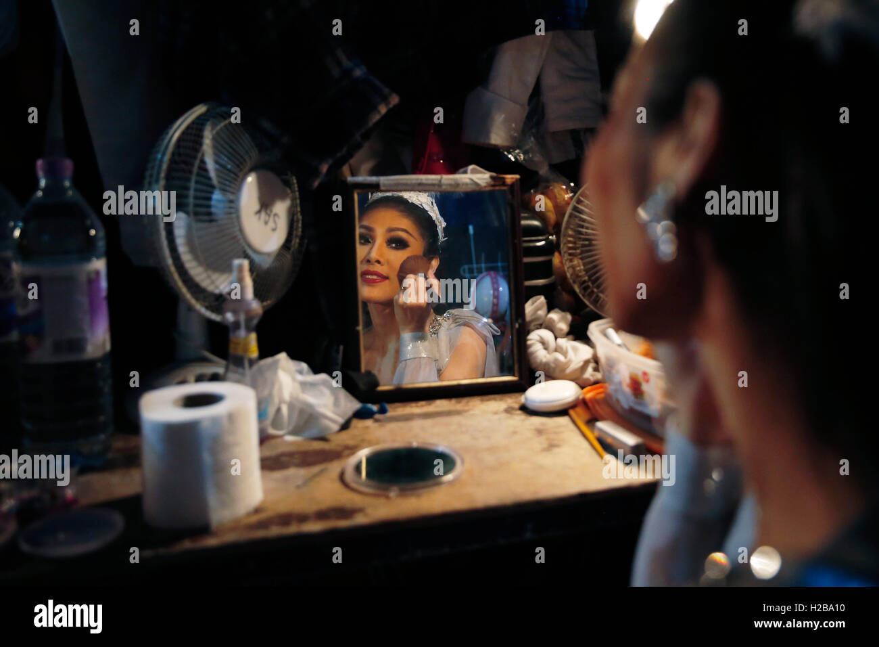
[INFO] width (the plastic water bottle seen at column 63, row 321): 82 millimeters
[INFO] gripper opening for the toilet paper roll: 91 millimeters
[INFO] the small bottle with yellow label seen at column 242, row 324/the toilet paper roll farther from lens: The small bottle with yellow label
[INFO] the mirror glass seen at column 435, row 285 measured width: 177 millimeters
